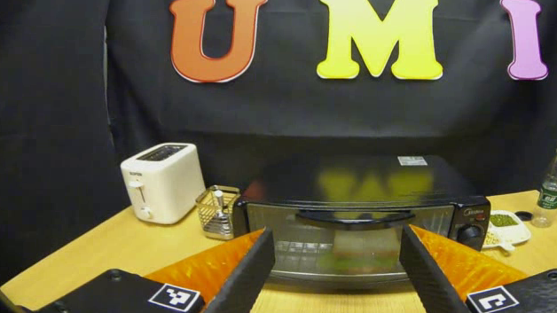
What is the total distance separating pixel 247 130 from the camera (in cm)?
73.3

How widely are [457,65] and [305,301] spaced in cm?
68.0

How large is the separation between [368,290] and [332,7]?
2.318 feet

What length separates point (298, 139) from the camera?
0.708 m

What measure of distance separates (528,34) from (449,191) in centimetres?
65.5

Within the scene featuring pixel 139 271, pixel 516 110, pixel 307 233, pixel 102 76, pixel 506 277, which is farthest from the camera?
pixel 102 76

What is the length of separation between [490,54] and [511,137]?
0.276m

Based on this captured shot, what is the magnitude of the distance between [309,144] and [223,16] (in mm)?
455

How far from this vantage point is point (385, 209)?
0.291 m

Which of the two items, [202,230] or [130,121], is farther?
[130,121]

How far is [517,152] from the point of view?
0.596 meters

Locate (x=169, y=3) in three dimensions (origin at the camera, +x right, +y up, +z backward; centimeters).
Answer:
(-36.1, 49.0, -69.6)

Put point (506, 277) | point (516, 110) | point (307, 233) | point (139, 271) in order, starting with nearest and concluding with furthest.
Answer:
point (506, 277)
point (307, 233)
point (139, 271)
point (516, 110)

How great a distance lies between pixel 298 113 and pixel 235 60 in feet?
0.756

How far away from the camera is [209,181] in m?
0.804

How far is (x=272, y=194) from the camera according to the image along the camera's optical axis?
0.353 metres

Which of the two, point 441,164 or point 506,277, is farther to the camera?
point 441,164

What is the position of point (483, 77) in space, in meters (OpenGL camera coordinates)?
(0.520, 0.215, -0.558)

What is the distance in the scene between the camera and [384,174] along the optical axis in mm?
390

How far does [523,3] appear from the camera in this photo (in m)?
0.452

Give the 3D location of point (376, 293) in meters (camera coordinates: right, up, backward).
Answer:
(0.126, -0.235, -0.356)

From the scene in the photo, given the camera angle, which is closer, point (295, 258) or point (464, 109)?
point (295, 258)

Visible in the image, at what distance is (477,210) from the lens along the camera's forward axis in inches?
10.37
